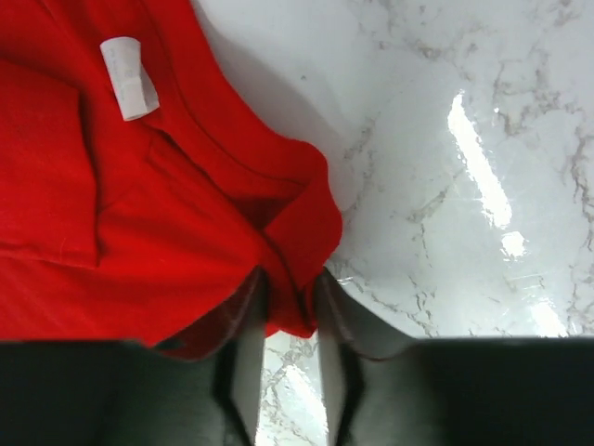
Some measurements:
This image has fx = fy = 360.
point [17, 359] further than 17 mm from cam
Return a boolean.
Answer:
true
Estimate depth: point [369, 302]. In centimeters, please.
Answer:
15.2 cm or so.
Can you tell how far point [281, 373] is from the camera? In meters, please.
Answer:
Estimated at 0.184 m.
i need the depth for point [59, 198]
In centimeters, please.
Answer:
Roughly 16.0 cm from the viewpoint.
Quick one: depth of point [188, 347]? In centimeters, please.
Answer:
Looks like 7.0 cm.
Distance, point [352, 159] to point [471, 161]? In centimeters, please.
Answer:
Around 3.9 cm, point to point.
